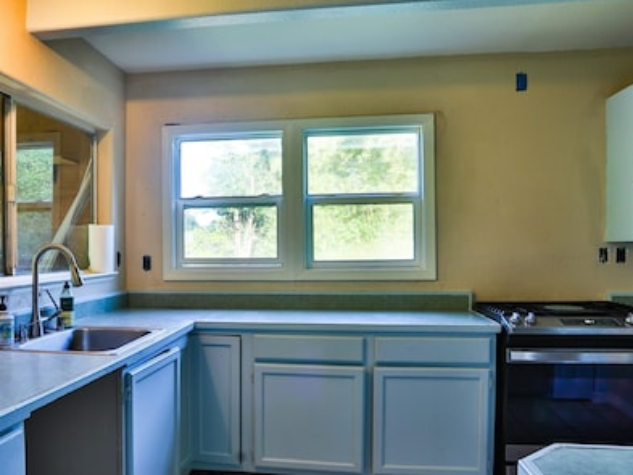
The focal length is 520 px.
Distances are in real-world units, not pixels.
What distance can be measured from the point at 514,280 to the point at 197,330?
193 cm

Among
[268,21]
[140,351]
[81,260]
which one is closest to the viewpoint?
[140,351]

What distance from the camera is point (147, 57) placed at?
3.13 meters

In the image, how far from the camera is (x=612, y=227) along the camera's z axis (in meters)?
3.26

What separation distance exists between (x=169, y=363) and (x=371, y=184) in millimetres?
1728

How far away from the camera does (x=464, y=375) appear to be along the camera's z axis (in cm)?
270

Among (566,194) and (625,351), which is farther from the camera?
(566,194)

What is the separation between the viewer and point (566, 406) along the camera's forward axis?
2683 mm

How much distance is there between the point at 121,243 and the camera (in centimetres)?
333

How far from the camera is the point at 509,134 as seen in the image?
3351 mm

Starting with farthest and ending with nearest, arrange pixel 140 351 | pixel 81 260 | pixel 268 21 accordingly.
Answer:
pixel 81 260 → pixel 268 21 → pixel 140 351

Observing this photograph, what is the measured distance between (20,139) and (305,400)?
1951mm

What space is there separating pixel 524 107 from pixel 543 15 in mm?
629

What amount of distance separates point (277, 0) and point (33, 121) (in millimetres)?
1366

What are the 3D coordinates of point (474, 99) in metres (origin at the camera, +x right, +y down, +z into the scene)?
(0.94, -0.83, 3.36)

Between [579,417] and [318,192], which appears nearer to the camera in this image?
[579,417]

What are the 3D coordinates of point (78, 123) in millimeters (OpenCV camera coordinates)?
(-1375, -658, 2917)

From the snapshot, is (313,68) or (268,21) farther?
(313,68)

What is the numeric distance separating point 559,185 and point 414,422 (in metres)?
1.69

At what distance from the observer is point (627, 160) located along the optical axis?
10.3 ft

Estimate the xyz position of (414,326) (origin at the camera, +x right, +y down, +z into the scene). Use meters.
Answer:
(0.48, 0.45, 2.70)

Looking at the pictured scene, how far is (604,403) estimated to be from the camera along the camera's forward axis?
8.84ft

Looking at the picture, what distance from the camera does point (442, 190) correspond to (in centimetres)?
334
